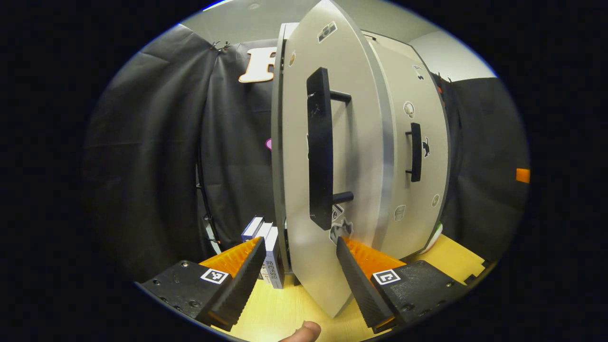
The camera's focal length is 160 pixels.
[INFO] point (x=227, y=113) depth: 60.4 centimeters.
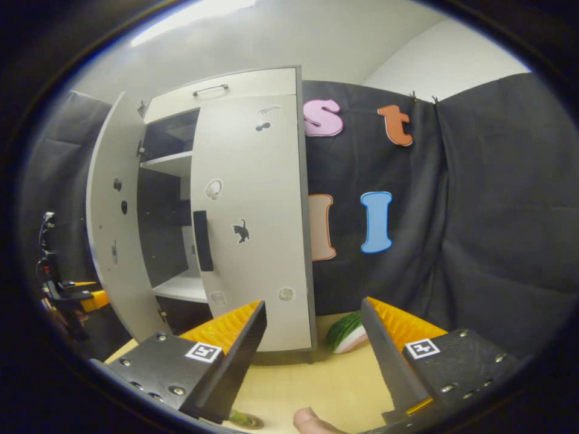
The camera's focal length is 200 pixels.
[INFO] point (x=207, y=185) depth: 39.9 centimeters.
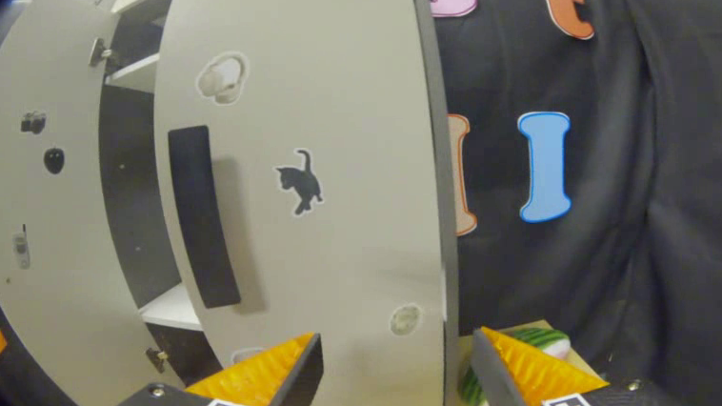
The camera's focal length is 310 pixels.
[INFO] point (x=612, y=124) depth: 60.2 centimeters.
